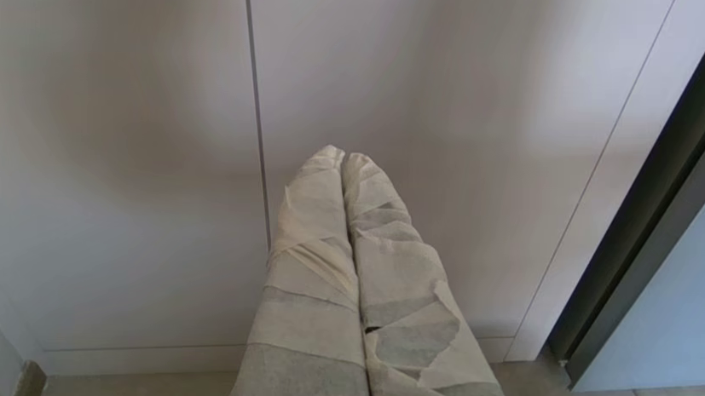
Judging by eye, the cabinet doors at [240, 60] are 611 mm from the camera.
Point [3, 106] is at a depth of 605 mm.
Point [443, 79] lies at roughly 664 mm from the camera.
Judging by eye, point [561, 335] is 1132 mm from the camera.
Point [18, 343] is at a depth of 944 mm.
Of point [522, 272] and point [341, 2], the shallower in depth is point [341, 2].
The vector from point [153, 356] to the cabinet doors at [240, 60] has a length of 679 mm.
